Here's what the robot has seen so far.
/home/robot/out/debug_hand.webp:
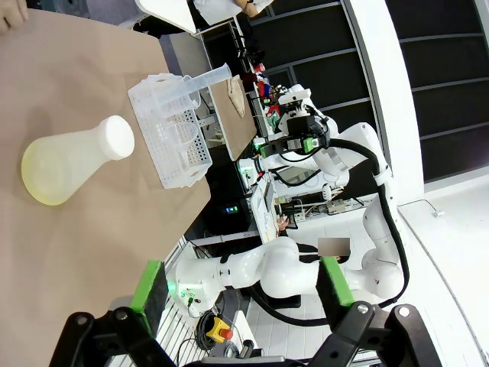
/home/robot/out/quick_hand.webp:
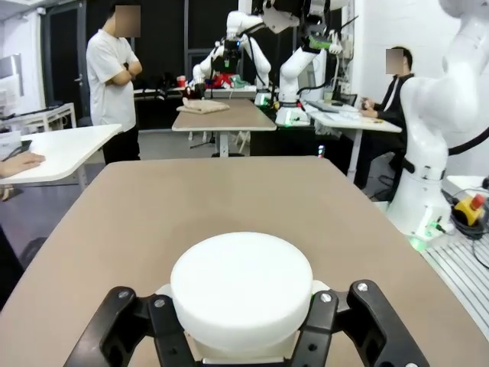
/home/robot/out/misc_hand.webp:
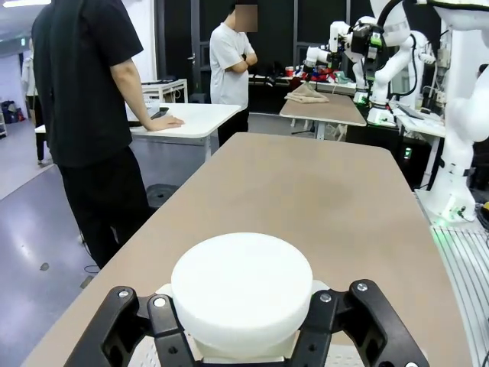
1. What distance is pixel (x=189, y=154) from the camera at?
3.34 m.
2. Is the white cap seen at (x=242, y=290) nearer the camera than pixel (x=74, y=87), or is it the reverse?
The white cap seen at (x=242, y=290).
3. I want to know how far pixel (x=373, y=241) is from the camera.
0.48 m.
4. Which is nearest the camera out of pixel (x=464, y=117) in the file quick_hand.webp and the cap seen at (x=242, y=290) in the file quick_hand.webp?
The cap seen at (x=242, y=290) in the file quick_hand.webp.
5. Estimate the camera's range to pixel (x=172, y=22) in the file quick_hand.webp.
3.75 m.
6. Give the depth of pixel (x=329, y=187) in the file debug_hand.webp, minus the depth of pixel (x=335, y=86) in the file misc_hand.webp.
-0.62 m.
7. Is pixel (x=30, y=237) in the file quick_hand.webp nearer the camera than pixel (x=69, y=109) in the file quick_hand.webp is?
Yes.
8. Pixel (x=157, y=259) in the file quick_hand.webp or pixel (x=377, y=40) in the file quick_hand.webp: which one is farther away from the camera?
Pixel (x=377, y=40) in the file quick_hand.webp.
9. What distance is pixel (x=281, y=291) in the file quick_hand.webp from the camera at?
0.09 m.
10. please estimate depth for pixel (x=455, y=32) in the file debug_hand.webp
3.30 m.
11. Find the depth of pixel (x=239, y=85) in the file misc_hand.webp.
2.09 m.
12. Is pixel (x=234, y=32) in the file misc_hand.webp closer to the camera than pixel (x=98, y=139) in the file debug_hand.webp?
No.
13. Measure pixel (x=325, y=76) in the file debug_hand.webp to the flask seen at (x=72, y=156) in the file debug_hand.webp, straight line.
4.66 m.
